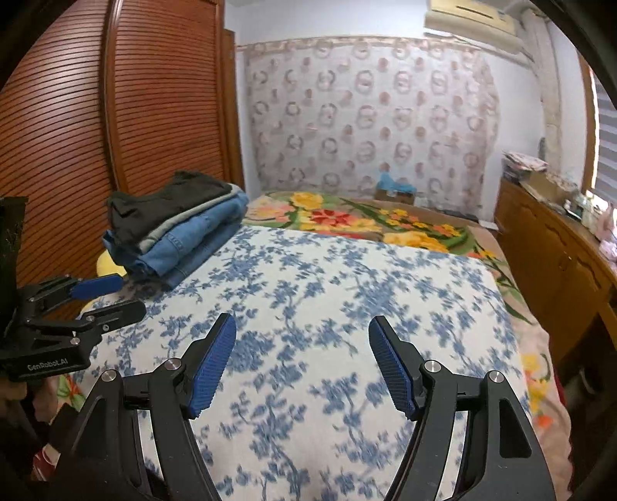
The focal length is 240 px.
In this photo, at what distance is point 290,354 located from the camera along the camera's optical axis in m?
0.252

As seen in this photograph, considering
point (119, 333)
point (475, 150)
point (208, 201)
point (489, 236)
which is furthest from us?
point (475, 150)

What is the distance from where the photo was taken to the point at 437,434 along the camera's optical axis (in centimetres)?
4.3

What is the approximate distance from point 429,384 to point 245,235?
18.54 inches

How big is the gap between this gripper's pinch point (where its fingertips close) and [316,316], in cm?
17.6

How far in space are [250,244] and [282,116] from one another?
192.3 centimetres

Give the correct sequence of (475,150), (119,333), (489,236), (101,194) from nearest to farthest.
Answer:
(119,333) < (101,194) < (489,236) < (475,150)

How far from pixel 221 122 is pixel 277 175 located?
3.718ft

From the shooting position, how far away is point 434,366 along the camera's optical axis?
69 mm

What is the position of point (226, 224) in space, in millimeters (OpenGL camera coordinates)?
(-154, 64, -468)

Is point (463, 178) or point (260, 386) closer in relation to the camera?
point (260, 386)

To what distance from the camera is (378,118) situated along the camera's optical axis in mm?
1676

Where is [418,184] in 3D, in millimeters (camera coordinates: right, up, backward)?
(1011, 620, -1819)

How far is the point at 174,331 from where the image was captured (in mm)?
276

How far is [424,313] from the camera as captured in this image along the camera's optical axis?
28.8cm

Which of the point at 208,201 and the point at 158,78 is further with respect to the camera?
the point at 158,78

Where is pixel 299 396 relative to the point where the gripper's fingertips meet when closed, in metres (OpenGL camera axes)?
(-0.004, -0.104, -0.078)

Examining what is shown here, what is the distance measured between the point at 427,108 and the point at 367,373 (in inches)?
80.87

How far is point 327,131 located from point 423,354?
203.6 centimetres

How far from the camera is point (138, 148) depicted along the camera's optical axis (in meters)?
0.715

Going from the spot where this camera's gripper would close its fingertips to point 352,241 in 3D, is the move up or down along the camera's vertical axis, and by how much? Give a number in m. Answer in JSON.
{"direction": "up", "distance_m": 0.065}

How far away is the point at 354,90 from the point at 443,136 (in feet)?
2.737

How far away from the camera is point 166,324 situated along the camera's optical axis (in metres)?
0.286

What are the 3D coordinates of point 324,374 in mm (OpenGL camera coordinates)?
(23, -126, -228)

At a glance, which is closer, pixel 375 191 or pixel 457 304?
pixel 457 304

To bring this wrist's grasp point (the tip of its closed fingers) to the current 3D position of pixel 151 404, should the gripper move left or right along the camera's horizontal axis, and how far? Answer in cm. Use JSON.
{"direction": "left", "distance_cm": 4.7}

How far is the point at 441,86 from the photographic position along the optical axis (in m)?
1.303
